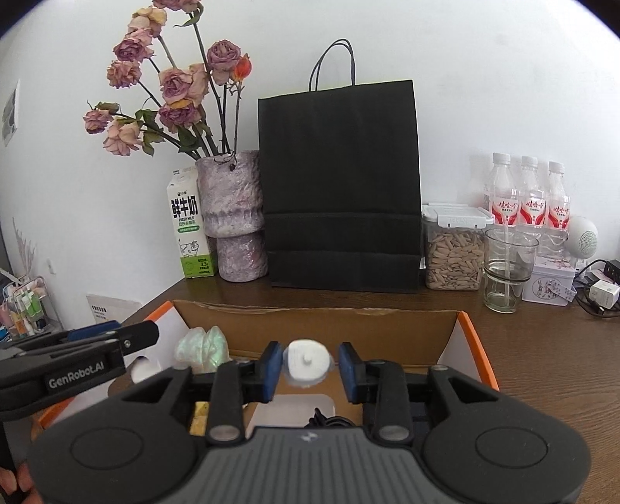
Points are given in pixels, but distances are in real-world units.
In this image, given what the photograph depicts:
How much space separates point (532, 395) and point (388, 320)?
6.99 inches

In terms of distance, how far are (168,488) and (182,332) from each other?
31.6cm

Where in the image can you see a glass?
(506,271)

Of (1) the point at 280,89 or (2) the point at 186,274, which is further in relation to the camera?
(2) the point at 186,274

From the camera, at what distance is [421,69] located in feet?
1.25

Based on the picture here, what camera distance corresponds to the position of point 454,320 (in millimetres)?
250

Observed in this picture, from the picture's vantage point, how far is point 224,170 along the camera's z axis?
445 mm

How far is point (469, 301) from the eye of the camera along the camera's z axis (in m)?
0.39

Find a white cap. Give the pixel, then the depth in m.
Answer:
[307,362], 0.122 m

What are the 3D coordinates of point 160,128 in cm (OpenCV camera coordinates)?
(-30.4, -30.6, 46.5)

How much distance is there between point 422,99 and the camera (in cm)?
40.6

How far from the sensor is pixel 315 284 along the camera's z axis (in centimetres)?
48.7

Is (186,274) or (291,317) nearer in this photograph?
(291,317)

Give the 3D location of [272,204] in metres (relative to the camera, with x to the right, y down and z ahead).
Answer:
(-0.062, -0.122, 0.458)

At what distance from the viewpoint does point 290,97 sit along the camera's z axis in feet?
1.28

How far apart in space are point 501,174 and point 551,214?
0.12m

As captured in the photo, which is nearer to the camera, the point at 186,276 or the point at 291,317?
the point at 291,317

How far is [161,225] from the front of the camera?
2.250 feet

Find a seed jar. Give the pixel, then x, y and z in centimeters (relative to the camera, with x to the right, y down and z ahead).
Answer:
(453,252), at (21.8, -4.2, 40.2)

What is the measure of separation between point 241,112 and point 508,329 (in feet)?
1.97
